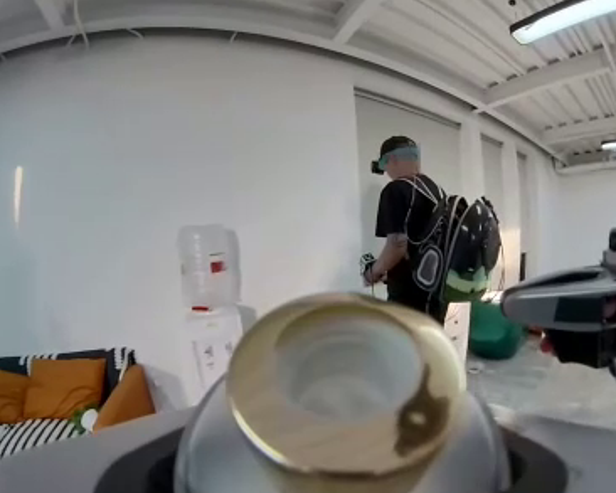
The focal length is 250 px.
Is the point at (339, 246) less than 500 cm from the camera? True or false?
True
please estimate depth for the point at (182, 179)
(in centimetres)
~157.0 cm
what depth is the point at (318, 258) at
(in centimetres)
~187.7 cm
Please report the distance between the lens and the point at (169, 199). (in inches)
~60.7 in
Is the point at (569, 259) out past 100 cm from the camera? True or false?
True
